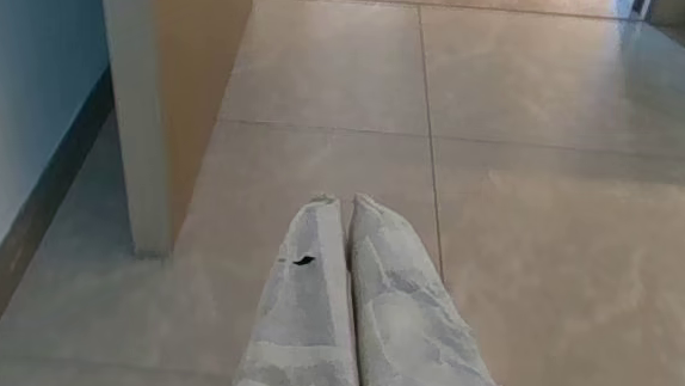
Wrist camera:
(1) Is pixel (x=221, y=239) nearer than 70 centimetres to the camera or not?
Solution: Nope.
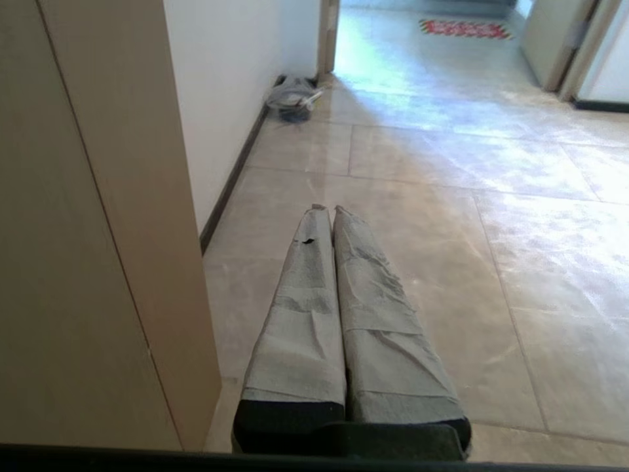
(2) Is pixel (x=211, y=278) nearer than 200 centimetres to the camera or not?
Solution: Yep.
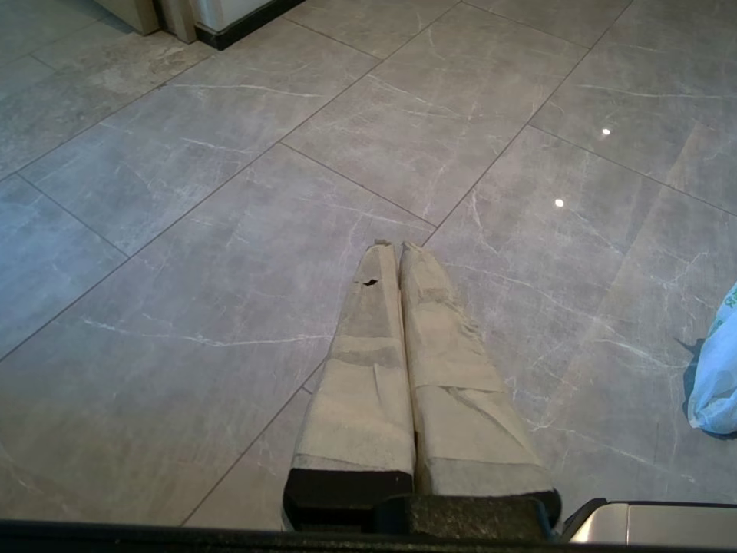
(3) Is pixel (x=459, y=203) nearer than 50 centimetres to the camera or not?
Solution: Nope.
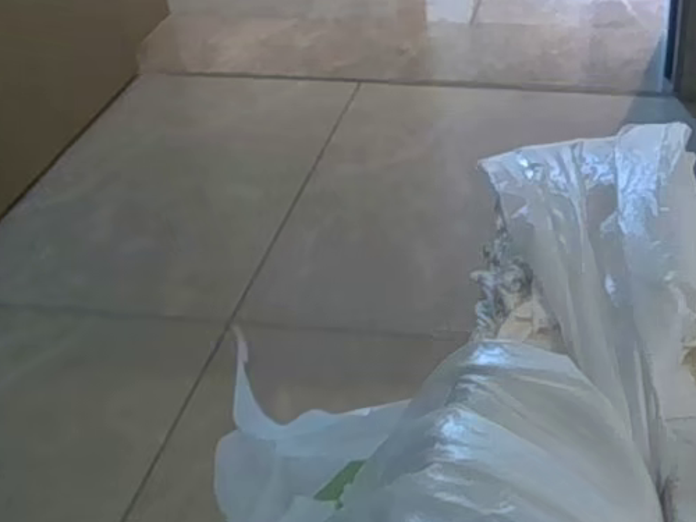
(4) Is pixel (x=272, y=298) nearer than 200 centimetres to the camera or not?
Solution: Yep.
